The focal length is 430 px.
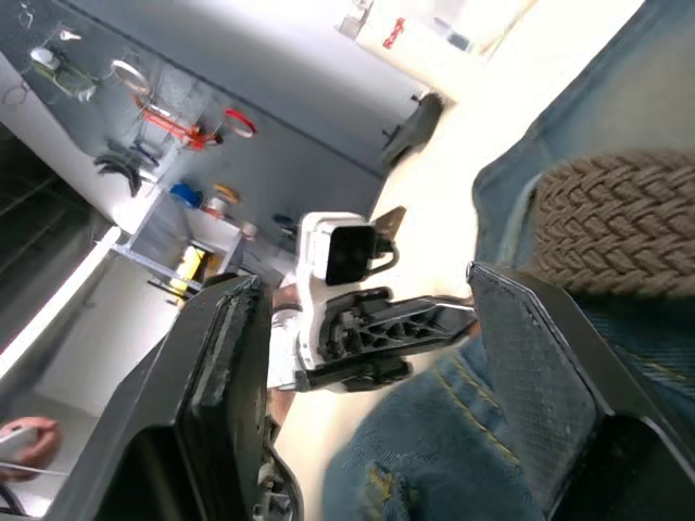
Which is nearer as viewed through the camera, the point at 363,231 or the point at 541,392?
the point at 541,392

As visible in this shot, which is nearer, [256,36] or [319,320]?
[319,320]

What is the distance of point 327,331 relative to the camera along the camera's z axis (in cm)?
26.9

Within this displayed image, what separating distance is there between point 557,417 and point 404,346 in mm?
202

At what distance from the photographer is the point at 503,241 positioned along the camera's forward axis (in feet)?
0.972

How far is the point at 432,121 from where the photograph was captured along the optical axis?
72.1 centimetres

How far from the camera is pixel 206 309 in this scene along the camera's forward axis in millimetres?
73

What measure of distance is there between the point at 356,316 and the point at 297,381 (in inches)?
2.30

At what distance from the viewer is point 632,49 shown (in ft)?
0.855

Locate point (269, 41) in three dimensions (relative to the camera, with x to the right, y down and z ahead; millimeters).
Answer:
(-177, -495, 972)

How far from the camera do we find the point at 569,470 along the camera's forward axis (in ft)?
0.198

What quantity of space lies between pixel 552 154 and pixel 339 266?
0.168m

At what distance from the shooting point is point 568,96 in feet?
1.012

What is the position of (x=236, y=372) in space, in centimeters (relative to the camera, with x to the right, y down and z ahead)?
(-1.6, 1.7, 6.3)

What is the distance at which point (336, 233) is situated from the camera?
267 mm

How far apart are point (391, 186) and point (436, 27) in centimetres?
30.5

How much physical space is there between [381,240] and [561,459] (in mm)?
246

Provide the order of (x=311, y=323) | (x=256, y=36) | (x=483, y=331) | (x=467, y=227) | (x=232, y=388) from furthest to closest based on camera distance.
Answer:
(x=256, y=36) > (x=467, y=227) > (x=311, y=323) > (x=483, y=331) > (x=232, y=388)

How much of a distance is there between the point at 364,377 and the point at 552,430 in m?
0.218

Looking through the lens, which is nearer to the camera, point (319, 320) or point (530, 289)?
point (530, 289)

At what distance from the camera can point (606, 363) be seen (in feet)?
0.194

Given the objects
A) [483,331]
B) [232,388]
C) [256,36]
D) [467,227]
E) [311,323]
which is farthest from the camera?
[256,36]

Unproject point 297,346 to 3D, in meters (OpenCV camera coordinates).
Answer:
(-0.033, 0.059, 0.281)
